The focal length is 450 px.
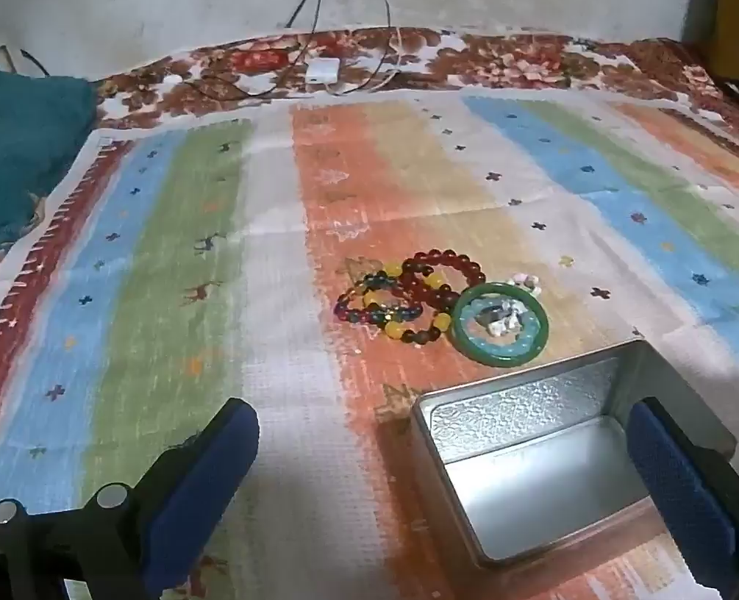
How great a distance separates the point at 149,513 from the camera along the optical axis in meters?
0.069

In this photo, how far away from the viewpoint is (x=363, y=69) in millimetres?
895

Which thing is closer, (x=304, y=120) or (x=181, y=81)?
(x=304, y=120)

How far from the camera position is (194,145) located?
0.650m

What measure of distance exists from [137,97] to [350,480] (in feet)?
3.064

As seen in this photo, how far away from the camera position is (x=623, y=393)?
241 mm

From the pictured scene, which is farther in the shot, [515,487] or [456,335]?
[456,335]

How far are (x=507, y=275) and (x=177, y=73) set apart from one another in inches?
36.66

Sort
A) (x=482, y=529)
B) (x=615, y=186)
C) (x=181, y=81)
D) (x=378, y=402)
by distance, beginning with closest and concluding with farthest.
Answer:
(x=482, y=529), (x=378, y=402), (x=615, y=186), (x=181, y=81)

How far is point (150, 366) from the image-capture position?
1.033ft

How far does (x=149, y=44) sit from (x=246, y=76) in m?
0.332

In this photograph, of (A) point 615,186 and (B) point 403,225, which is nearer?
(B) point 403,225

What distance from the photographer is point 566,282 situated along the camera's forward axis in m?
0.371

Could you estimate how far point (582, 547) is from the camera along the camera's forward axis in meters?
0.146

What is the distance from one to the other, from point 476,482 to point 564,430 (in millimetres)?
65

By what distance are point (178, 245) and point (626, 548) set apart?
45.6 centimetres

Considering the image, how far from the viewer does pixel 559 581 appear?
17.3cm

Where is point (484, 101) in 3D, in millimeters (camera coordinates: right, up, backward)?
(208, 376, -776)

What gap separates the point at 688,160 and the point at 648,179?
0.177 m

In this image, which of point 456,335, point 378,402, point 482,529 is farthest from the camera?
point 456,335

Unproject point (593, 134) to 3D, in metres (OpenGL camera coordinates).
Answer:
(0.374, 0.284, -0.665)

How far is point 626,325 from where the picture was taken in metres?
0.323

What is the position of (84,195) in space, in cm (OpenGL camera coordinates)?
(-42.5, 14.3, -55.6)
